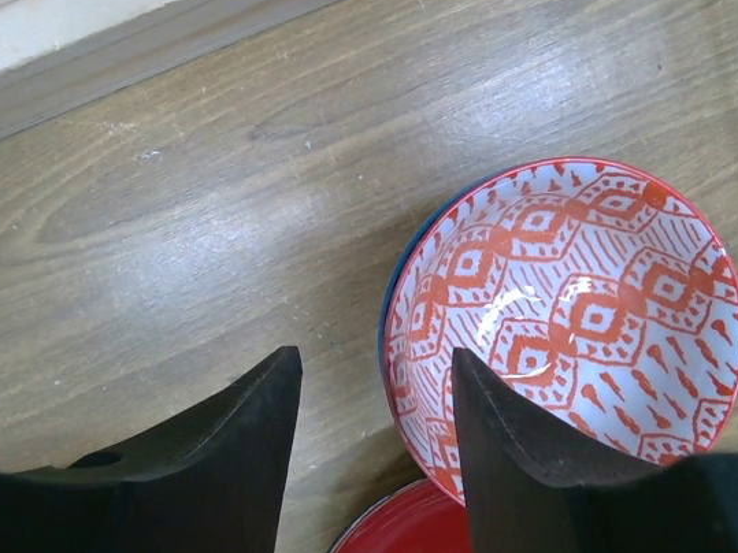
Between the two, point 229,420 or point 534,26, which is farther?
point 534,26

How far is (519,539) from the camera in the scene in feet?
0.22

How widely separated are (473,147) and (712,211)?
0.11 m

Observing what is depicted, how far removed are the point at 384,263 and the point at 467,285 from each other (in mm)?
43

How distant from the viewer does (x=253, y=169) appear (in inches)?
8.72

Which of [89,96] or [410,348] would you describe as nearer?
[410,348]

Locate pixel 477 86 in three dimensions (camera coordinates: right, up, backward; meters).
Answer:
(0.045, 0.078, -0.219)

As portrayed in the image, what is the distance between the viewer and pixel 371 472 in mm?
243

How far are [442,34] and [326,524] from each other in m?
0.22

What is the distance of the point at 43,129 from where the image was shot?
0.22 metres

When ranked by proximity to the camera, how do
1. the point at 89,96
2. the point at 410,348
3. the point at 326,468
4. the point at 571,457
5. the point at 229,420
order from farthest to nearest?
the point at 326,468
the point at 89,96
the point at 410,348
the point at 229,420
the point at 571,457

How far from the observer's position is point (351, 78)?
21.8 centimetres

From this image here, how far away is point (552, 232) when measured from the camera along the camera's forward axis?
194mm

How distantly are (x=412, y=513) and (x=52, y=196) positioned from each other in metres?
0.19

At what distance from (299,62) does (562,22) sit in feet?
0.35

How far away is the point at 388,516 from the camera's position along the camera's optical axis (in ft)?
0.70

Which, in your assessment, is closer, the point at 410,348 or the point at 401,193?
the point at 410,348

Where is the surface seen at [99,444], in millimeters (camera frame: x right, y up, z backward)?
(-117, -73, -236)

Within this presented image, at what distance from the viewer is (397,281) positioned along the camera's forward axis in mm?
160

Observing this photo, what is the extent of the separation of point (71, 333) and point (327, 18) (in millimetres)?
166

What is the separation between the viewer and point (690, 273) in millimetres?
171

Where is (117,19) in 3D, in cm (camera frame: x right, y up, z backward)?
(-7.4, 7.5, -16.2)

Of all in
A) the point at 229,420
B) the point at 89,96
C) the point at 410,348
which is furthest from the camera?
the point at 89,96
